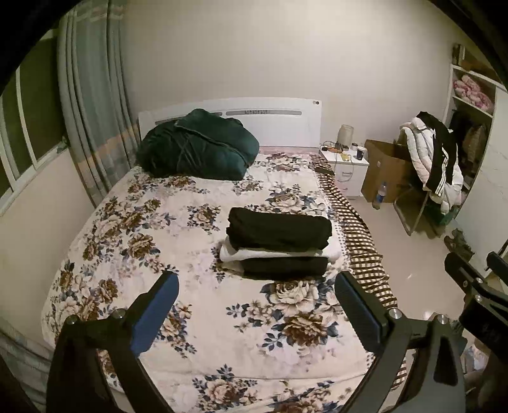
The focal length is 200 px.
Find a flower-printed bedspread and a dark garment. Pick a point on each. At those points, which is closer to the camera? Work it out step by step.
Flower-printed bedspread: pixel (237, 343), depth ≈ 51.0 cm
Dark garment: pixel (249, 230), depth ≈ 63.0 cm
Depths: 51.0 < 63.0
Closer to the camera: flower-printed bedspread
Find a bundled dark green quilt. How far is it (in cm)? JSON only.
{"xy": [205, 145], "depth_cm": 119.6}
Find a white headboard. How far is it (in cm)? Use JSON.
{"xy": [277, 121], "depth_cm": 155.9}
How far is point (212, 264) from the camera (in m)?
0.736
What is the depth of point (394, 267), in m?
1.171
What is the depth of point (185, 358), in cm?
45.8
